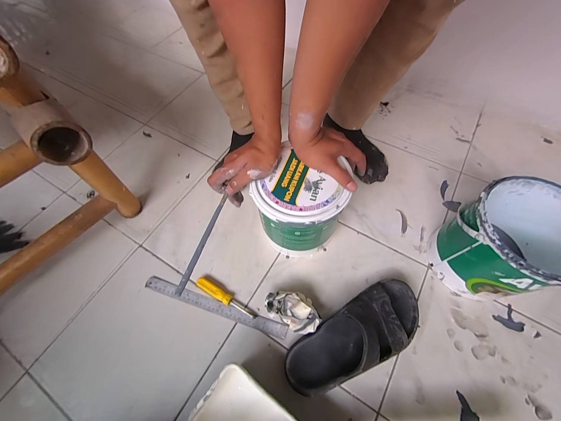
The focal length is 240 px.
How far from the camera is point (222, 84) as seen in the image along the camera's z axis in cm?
52.5

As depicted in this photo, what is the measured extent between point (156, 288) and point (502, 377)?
2.300 feet

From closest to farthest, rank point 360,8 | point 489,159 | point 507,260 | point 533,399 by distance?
point 360,8 → point 507,260 → point 533,399 → point 489,159

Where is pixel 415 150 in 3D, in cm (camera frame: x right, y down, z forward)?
(39.1, -17.4, 70.9)

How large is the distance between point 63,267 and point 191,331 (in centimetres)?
34.7

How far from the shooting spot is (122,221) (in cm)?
63.2

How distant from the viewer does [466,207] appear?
1.531ft

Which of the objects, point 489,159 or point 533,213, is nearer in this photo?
point 533,213

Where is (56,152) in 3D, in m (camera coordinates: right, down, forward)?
(-0.343, -0.089, 0.374)

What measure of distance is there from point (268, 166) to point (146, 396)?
1.596ft

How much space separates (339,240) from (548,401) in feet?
1.46

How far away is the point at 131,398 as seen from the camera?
457mm

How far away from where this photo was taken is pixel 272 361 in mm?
472

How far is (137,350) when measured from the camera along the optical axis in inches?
19.80

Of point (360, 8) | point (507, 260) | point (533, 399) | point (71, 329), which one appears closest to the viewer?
point (360, 8)

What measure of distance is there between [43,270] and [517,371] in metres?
1.01

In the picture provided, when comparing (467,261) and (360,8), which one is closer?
(360,8)

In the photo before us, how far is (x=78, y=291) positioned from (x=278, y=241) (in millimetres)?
473

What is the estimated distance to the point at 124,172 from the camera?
2.272 feet

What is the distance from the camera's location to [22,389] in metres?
0.47

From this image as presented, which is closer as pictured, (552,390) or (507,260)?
(507,260)

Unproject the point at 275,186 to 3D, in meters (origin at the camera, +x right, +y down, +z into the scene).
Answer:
(-0.009, -0.041, 0.427)

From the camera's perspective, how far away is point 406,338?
1.431ft
